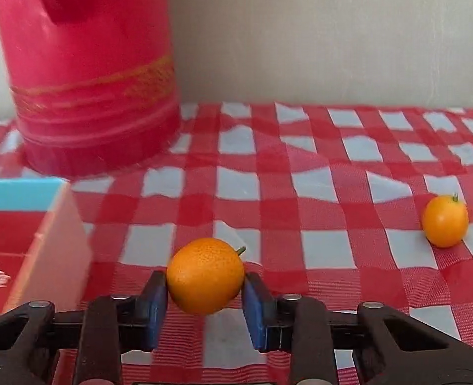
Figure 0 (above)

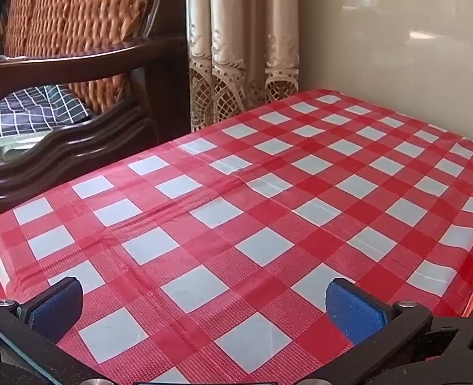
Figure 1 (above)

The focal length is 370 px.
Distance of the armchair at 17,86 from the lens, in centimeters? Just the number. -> 49.6
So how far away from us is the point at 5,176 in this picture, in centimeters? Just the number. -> 57.2
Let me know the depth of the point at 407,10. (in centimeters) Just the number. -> 47.4
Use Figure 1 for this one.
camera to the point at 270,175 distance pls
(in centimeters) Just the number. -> 35.4
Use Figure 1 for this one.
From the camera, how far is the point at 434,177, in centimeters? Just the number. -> 35.8
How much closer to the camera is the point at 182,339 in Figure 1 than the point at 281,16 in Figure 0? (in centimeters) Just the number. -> 14.7
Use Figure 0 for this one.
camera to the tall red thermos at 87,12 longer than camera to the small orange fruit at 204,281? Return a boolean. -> true
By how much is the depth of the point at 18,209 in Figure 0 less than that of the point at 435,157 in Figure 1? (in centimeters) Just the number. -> 21.6
